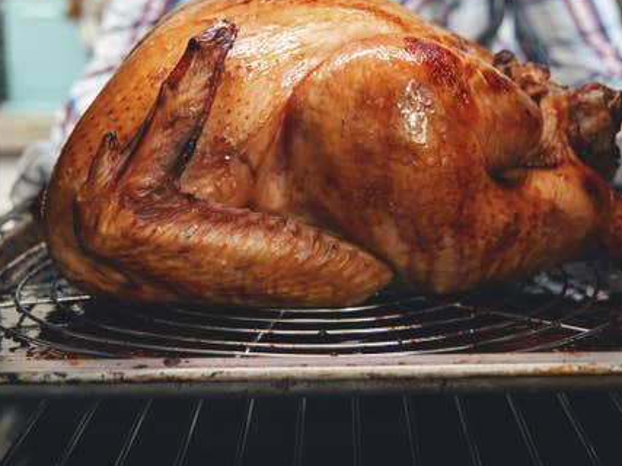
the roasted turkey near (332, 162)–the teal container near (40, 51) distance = 3.5 ft.
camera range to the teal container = 6.0 ft.
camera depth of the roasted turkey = 2.8 ft.
